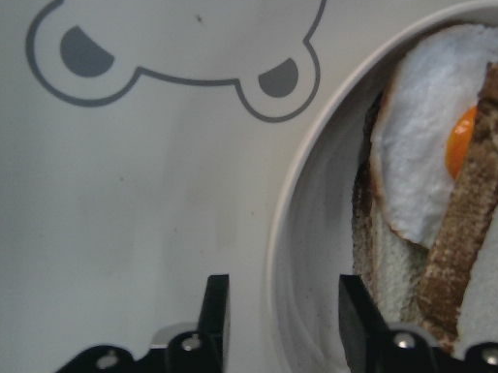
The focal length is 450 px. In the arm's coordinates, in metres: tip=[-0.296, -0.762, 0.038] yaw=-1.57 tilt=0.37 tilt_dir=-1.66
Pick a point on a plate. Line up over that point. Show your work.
Plate: at (309, 251)
Spot straight below the gripper: (252, 270)
Gap right in the picture: about 0.027 m
Gap up in the picture: about 0.005 m
Picture right, in the arm's axes = (cos(yaw), sin(yaw)) = (cos(-1.57), sin(-1.57)) = (0.001, -1.000)
Picture up, in the arm's axes = (-sin(yaw), cos(yaw)) = (1.000, 0.001)
Move = gap right * picture right + gap up * picture up = 0.027 * (0.001, -1.000) + 0.005 * (1.000, 0.001) = (0.005, -0.027) m
Target = tip + move = (-0.296, -0.762) + (0.005, -0.027) = (-0.291, -0.789) m
Length of the move = sqrt(0.005^2 + (-0.027)^2) = 0.027 m
Lined up to begin with (within 0.02 m)? 0.027 >= 0.02, so no
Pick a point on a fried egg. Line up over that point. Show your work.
Fried egg: at (421, 133)
Spot straight below the gripper: (252, 270)
Gap right in the picture: about 0.057 m
Gap up in the picture: about 0.058 m
Picture right, in the arm's axes = (cos(yaw), sin(yaw)) = (cos(-1.57), sin(-1.57)) = (0.001, -1.000)
Picture up, in the arm's axes = (-sin(yaw), cos(yaw)) = (1.000, 0.001)
Move = gap right * picture right + gap up * picture up = 0.057 * (0.001, -1.000) + 0.058 * (1.000, 0.001) = (0.058, -0.057) m
Target = tip + move = (-0.296, -0.762) + (0.058, -0.057) = (-0.238, -0.819) m
Length of the move = sqrt(0.058^2 + (-0.057)^2) = 0.081 m
Lined up to begin with (within 0.02 m)? 0.081 >= 0.02, so no
